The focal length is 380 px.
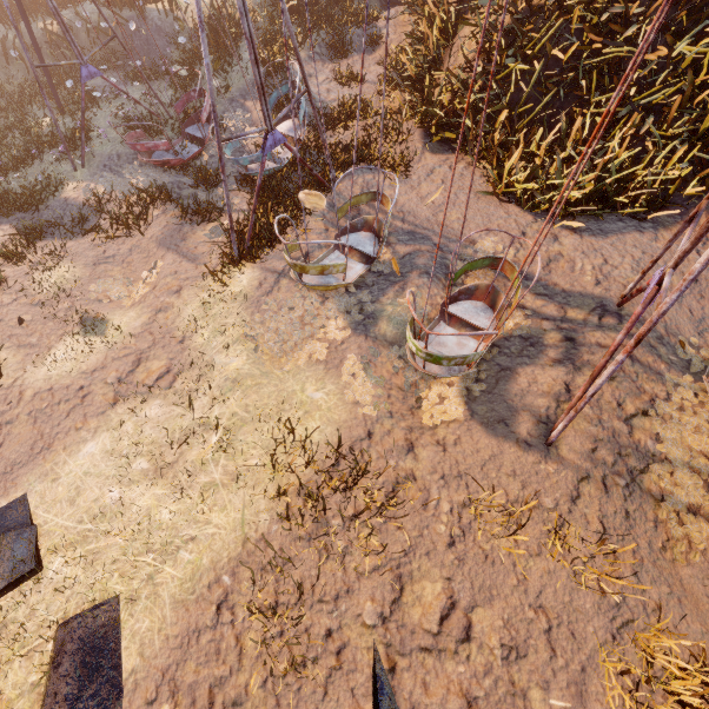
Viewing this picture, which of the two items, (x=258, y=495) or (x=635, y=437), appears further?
(x=635, y=437)

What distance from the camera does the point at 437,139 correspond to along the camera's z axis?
29.6 feet

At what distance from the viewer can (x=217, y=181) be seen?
353 inches

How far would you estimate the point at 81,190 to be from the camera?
8.94 metres

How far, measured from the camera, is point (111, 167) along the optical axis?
31.1 ft

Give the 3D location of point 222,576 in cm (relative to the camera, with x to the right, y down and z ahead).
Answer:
(-152, 254, 429)

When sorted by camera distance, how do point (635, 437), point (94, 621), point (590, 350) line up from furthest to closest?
point (590, 350) > point (635, 437) > point (94, 621)

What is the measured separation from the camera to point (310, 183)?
26.4ft

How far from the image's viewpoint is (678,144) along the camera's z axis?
278 inches

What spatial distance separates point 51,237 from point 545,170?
10.2 meters

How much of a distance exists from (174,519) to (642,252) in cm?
855

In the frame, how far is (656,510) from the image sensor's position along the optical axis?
4878 mm

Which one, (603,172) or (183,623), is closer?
(183,623)

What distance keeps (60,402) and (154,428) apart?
66.1 inches

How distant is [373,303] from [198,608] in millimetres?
4972

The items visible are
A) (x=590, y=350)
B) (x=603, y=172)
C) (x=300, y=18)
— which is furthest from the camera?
(x=300, y=18)

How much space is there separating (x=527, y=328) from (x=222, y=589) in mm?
5745

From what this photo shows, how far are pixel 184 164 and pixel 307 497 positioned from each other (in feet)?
30.6

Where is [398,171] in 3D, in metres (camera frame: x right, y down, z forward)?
(1.00, -4.16, 8.56)

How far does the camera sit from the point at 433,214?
786 cm

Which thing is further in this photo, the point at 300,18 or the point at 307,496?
the point at 300,18

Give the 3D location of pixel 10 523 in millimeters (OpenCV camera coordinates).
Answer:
(-4348, 2132, 4690)

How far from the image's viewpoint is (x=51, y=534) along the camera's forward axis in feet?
15.2
